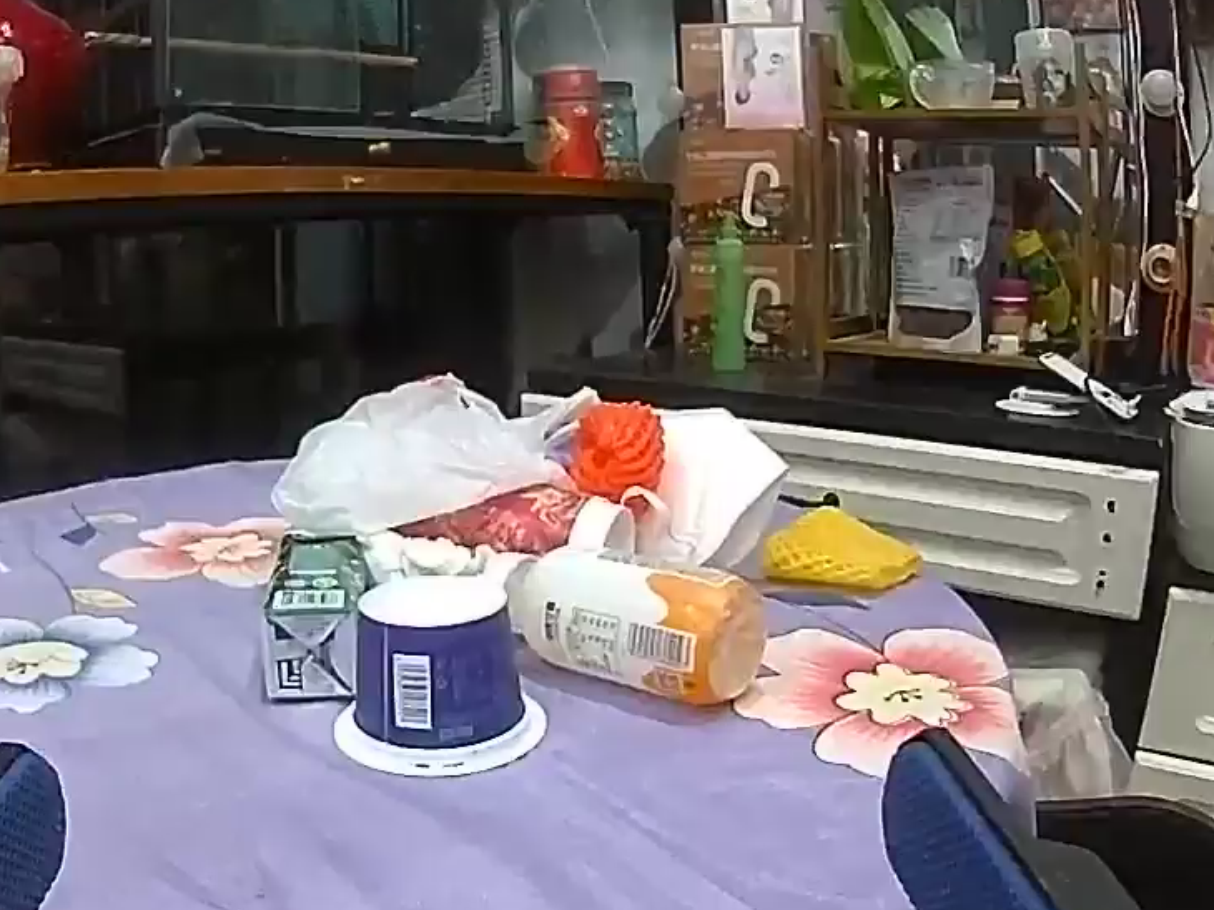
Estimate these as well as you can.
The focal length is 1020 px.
### If this image were rotated 180 degrees, on which side of the upturned blue cup at pixel column 439, row 679 would the orange label at pixel column 647, row 629 be, right or left?
left

### If the upturned blue cup at pixel column 439, row 679 is struck on the side facing toward the orange label at pixel column 647, row 629, which way does it get knocked from the camera's view, right or left?
left

